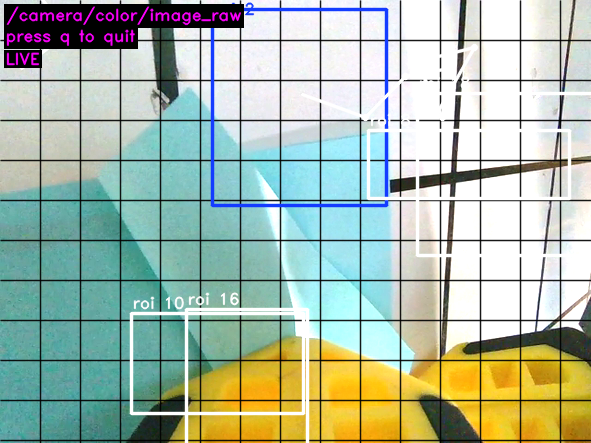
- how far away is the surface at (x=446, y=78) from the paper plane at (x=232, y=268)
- 94 mm
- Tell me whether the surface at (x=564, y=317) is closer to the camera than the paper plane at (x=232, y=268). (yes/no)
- No
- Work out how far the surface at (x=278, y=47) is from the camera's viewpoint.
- 79 mm
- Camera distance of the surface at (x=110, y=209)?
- 63 mm
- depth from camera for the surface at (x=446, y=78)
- 118 mm
